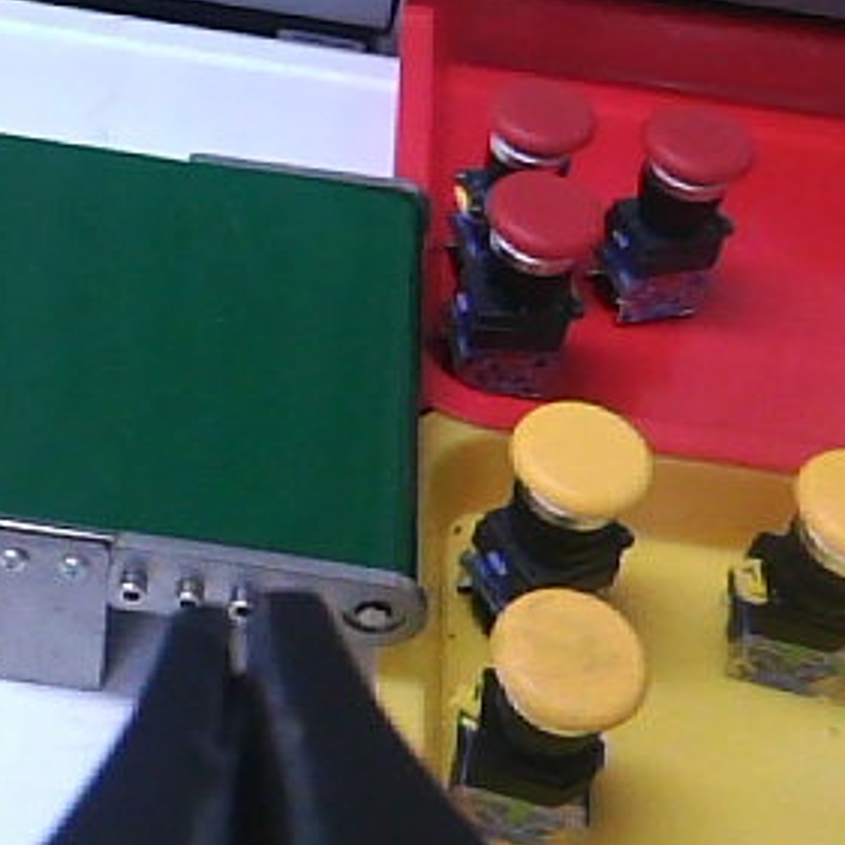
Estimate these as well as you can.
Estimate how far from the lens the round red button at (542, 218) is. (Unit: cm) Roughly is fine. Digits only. 46
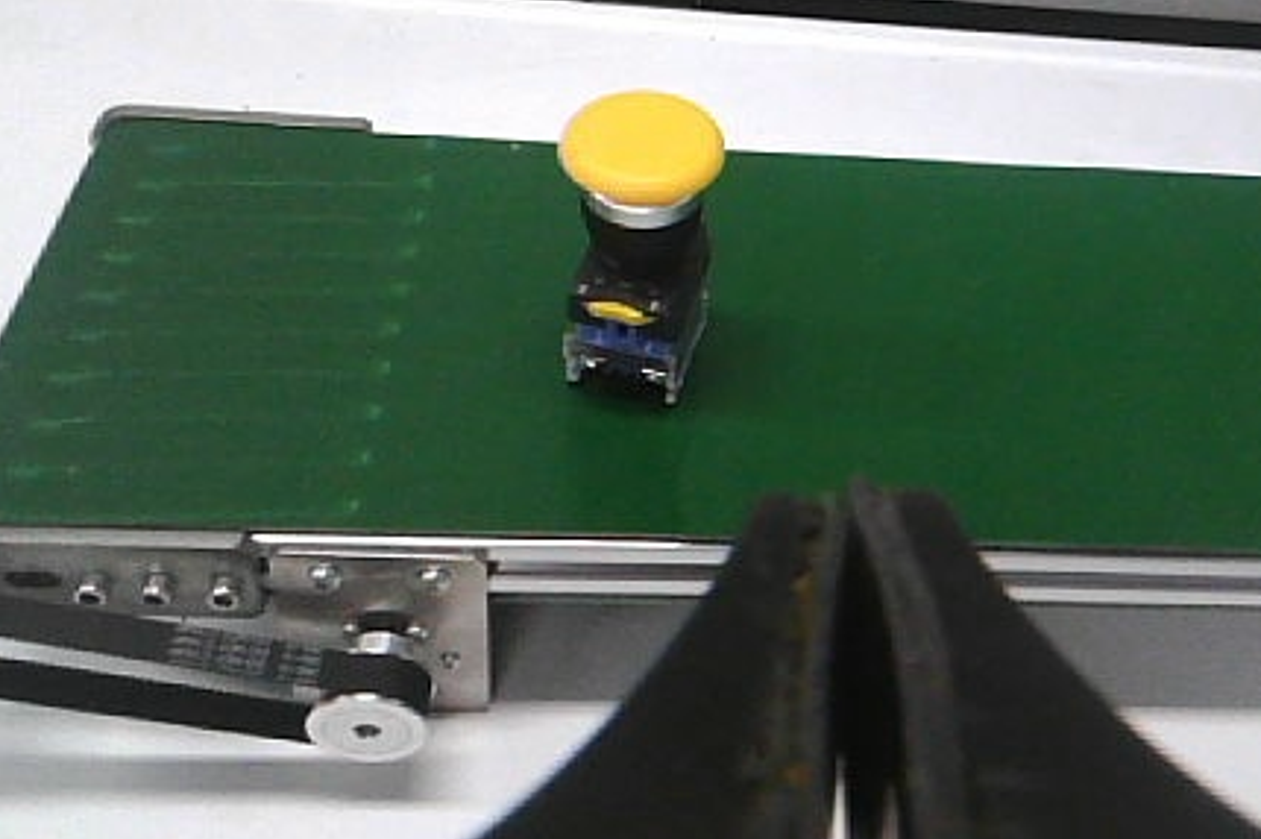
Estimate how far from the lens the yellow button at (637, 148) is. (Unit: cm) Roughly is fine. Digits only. 33
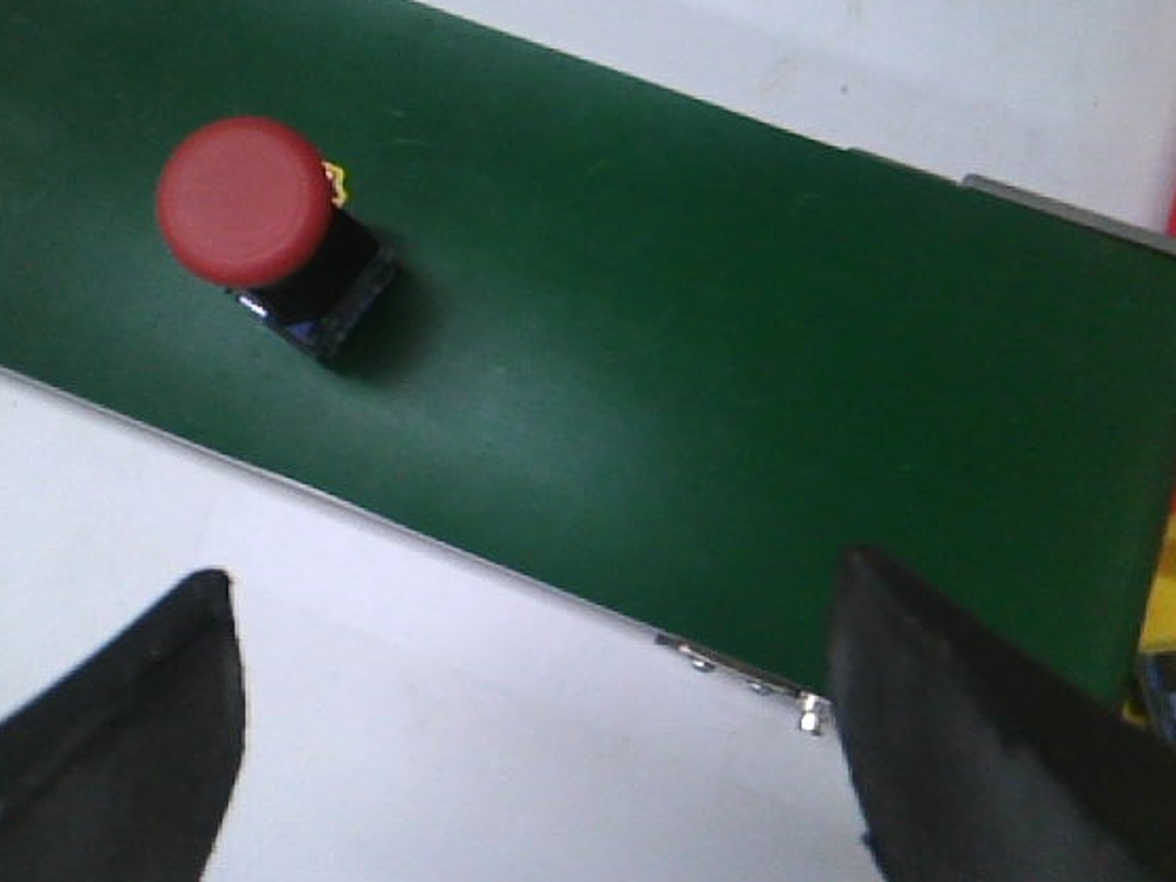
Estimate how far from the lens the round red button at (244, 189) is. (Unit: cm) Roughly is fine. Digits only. 23
